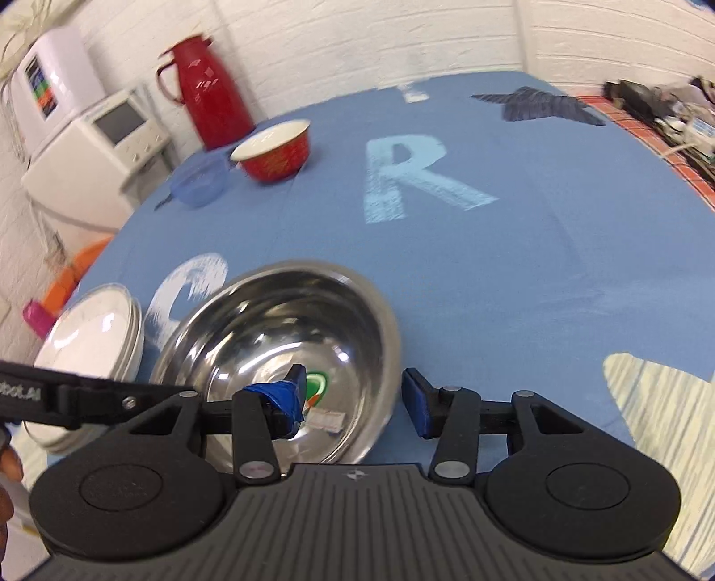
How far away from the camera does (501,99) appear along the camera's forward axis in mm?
449

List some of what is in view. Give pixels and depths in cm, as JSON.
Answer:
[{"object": "red thermos jug", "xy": [203, 85], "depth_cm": 59.0}, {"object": "steel bowl", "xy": [286, 322], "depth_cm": 18.0}, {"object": "red bowl", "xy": [275, 152], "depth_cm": 36.3}, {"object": "blue plastic bowl", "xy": [201, 181], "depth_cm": 41.0}]

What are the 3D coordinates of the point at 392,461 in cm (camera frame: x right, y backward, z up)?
(1.7, -14.7, -8.2)

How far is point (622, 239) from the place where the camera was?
0.194 metres

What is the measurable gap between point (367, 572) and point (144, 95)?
1046mm

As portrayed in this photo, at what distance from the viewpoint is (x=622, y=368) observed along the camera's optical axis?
5.41 inches

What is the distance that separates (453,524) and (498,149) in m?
0.370

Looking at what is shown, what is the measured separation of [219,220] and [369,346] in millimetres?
323

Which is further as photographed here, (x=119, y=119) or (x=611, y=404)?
(x=119, y=119)

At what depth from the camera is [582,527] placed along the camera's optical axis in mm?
36

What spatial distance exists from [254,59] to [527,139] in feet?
2.187

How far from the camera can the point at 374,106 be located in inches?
22.07

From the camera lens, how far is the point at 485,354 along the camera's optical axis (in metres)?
0.173

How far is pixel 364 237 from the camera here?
275mm

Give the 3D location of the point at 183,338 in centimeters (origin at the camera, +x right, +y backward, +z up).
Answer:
(-9.4, -16.1, -2.5)

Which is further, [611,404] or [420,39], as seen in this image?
[420,39]

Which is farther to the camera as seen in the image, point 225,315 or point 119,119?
point 119,119

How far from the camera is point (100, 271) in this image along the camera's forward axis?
42.8 centimetres
